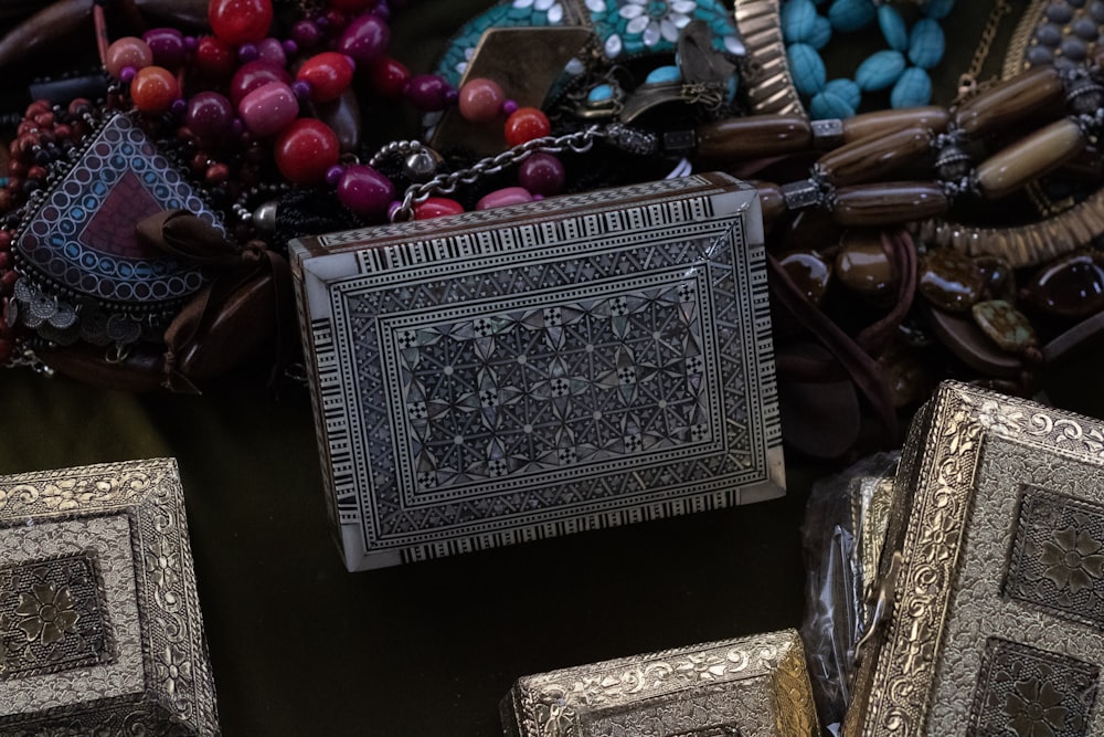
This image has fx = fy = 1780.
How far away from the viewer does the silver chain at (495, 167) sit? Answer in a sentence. Its depth is about 546 mm.
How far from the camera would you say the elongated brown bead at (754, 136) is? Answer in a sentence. That's 552 mm.
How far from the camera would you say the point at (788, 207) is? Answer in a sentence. The depth is 550 mm.
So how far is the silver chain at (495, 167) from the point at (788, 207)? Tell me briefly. Roughly 91 mm.
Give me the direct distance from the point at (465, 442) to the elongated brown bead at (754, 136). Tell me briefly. Straight line: 134 mm.
